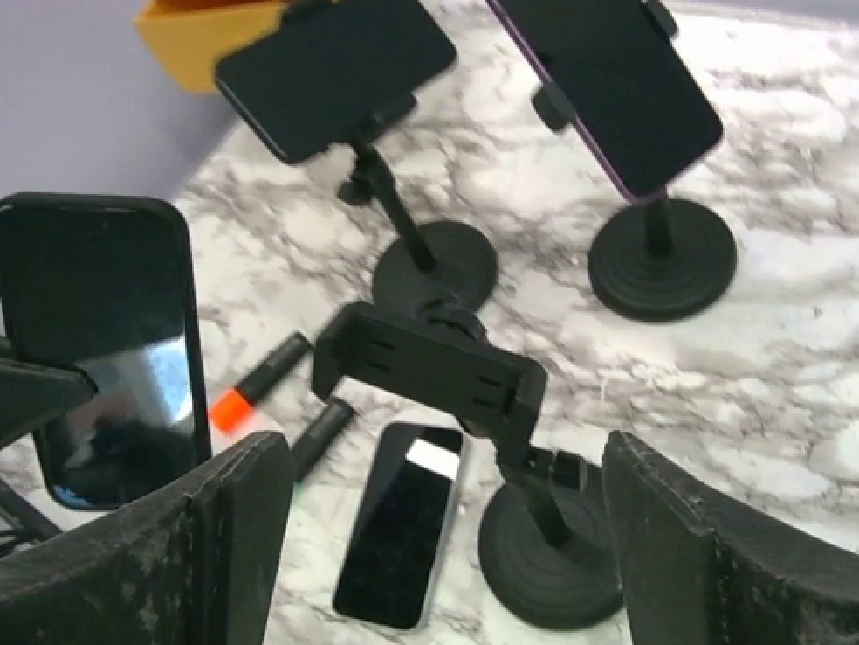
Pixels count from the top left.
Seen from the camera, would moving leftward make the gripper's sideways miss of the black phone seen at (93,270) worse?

no

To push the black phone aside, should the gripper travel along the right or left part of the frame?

left

